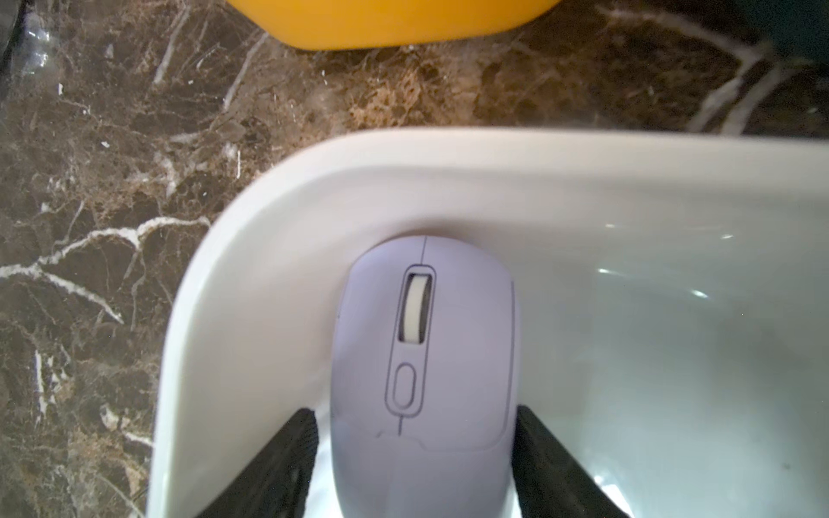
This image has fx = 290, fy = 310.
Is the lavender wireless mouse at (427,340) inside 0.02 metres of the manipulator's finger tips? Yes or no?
No
